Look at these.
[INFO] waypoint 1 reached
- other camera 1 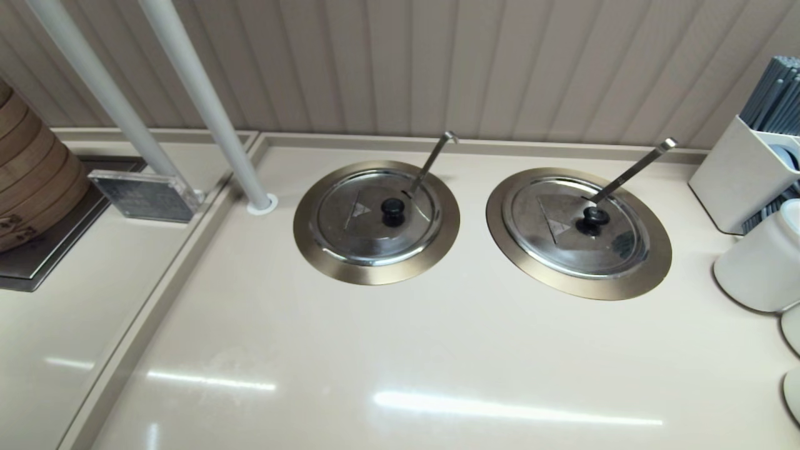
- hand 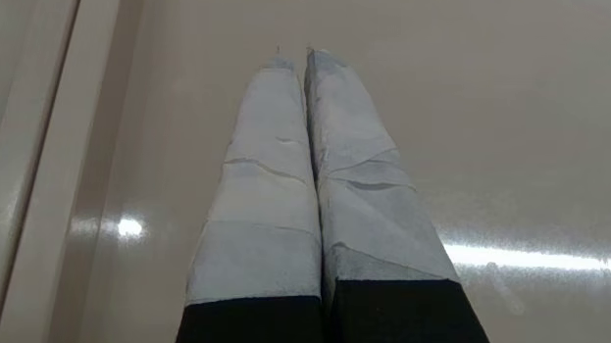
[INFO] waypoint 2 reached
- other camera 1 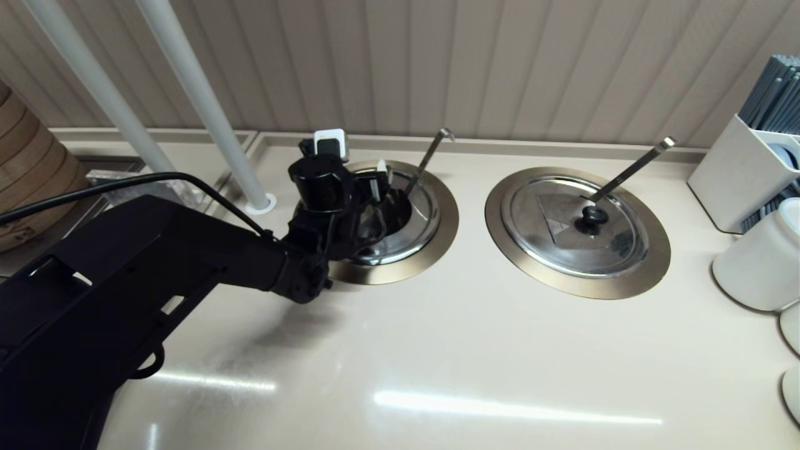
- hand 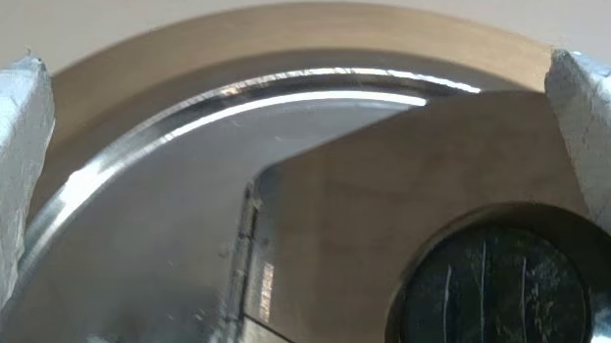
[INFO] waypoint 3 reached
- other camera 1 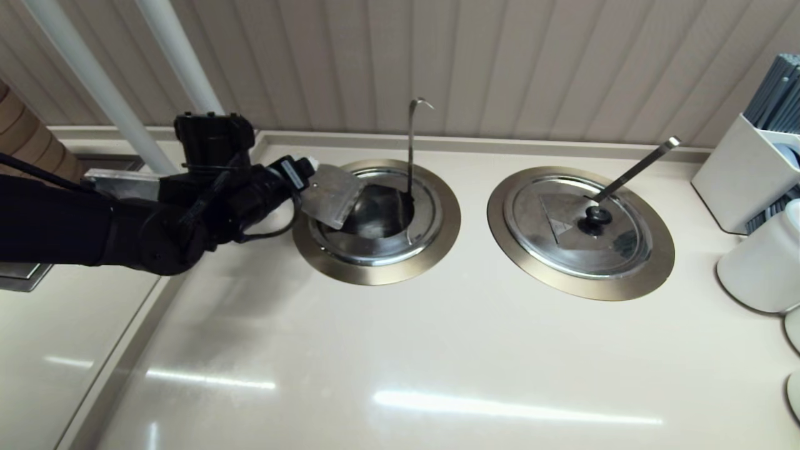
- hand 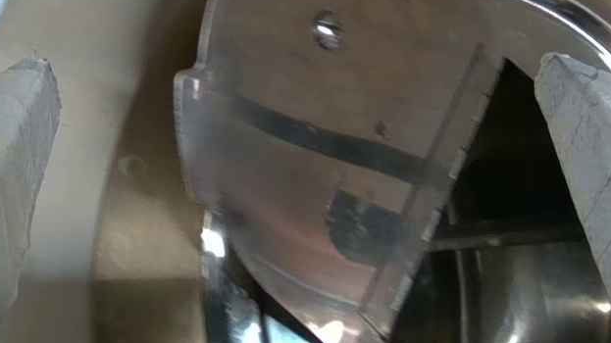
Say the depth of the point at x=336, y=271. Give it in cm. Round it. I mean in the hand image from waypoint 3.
20 cm

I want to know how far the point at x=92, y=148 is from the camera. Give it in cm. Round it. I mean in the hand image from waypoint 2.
18 cm

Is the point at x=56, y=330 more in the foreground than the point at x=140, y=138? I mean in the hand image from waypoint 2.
yes

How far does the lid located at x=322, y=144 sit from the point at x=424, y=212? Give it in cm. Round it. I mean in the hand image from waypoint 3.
4 cm

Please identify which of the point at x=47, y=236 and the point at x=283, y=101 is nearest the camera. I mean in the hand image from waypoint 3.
the point at x=47, y=236

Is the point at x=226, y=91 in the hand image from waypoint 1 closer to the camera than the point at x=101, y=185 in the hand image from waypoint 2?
no

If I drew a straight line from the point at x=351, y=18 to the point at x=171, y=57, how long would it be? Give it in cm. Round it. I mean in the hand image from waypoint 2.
7 cm

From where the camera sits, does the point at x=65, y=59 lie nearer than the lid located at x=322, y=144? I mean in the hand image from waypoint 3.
yes

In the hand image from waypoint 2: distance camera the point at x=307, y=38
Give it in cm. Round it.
22 cm

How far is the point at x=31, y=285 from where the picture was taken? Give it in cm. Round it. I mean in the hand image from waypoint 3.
16 cm

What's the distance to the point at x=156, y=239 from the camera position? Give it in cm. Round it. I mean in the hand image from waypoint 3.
17 cm

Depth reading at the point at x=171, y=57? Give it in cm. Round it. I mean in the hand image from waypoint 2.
21 cm

